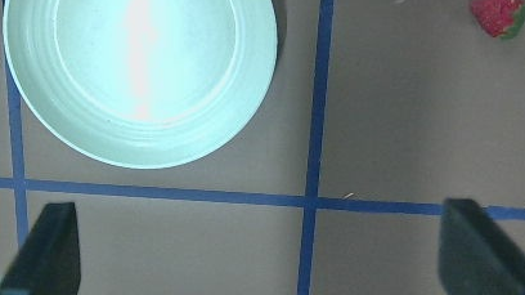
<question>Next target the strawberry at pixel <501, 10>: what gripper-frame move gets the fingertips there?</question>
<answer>17.5 cm to the right, 2.5 cm up and 25.9 cm forward.</answer>
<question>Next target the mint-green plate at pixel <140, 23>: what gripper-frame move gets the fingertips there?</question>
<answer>7.3 cm to the left, 1.1 cm up and 29.2 cm forward.</answer>
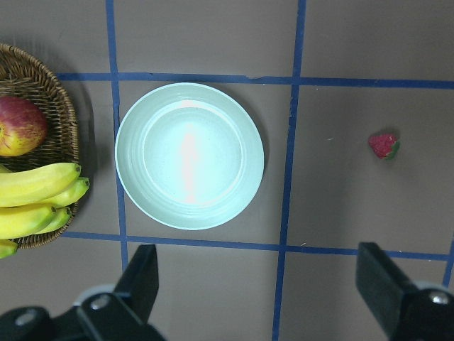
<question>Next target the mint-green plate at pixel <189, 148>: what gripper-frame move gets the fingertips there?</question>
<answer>7.6 cm to the left, 0.6 cm up and 29.7 cm forward.</answer>
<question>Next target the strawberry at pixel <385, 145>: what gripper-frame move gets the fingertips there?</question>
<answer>17.2 cm to the right, 1.6 cm up and 26.4 cm forward.</answer>
